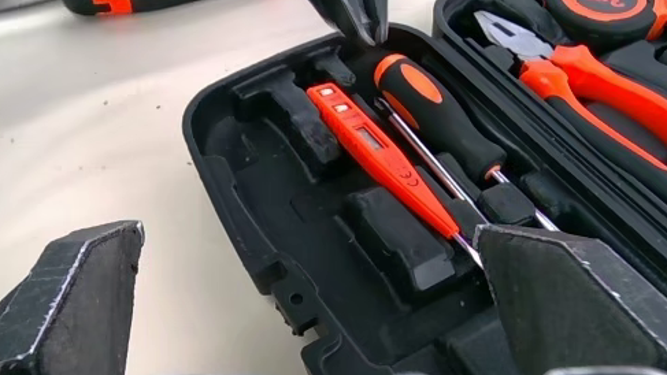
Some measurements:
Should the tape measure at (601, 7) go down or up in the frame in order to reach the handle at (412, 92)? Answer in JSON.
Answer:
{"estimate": "down"}
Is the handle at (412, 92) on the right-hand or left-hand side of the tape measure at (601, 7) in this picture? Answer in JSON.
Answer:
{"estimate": "left"}
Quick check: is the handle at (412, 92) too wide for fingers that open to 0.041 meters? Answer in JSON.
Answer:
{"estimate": false}
